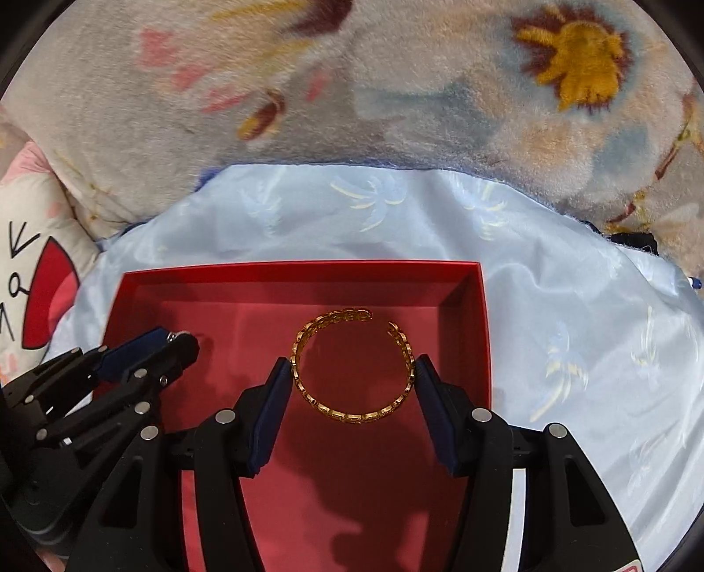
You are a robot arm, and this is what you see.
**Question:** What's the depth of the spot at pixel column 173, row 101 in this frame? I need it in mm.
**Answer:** 127mm

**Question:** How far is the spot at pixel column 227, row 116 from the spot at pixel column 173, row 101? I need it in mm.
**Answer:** 49mm

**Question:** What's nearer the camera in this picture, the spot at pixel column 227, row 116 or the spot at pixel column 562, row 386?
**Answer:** the spot at pixel column 562, row 386

